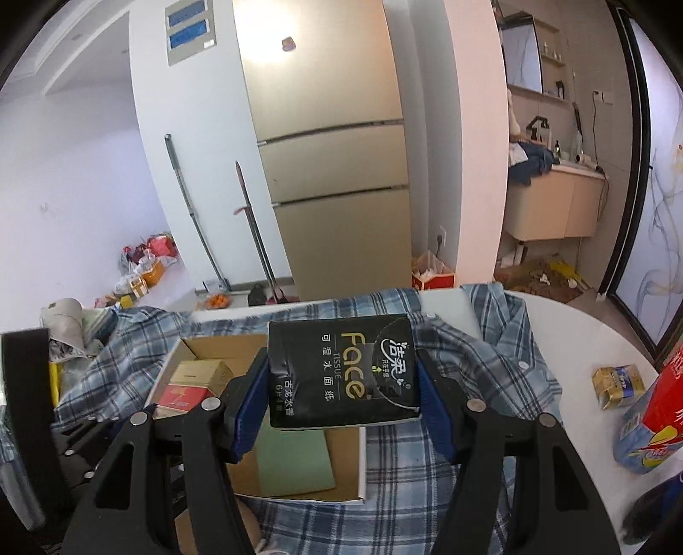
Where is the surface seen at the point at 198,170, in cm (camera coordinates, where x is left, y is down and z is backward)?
(84.9, -68.7, -129.5)

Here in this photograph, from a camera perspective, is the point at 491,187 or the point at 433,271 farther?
the point at 433,271

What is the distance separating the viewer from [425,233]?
5.193 ft

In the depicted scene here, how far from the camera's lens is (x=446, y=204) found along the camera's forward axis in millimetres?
1188

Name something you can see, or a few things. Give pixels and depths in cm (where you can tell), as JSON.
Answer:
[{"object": "fridge", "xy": [333, 171], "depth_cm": 87.3}, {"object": "white table", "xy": [576, 342]}, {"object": "black Face tissue pack", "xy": [342, 372], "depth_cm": 10.3}]

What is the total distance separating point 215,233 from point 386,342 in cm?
169.4

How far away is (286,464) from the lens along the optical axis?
19.8cm

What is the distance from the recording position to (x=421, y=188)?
4.639ft

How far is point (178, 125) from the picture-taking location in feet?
3.651

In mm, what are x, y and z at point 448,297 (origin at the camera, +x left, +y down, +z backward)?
(-163, 18, -373)

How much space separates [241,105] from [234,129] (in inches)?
5.77

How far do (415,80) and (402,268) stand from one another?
1037 mm

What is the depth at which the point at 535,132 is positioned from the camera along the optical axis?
105.3cm

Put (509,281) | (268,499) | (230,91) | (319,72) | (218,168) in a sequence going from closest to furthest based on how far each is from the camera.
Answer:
(268,499), (319,72), (230,91), (218,168), (509,281)

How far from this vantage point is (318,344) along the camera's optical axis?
10.9 centimetres

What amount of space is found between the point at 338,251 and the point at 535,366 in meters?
0.898

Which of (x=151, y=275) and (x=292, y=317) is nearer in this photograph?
(x=292, y=317)

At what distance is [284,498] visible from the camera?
0.567ft
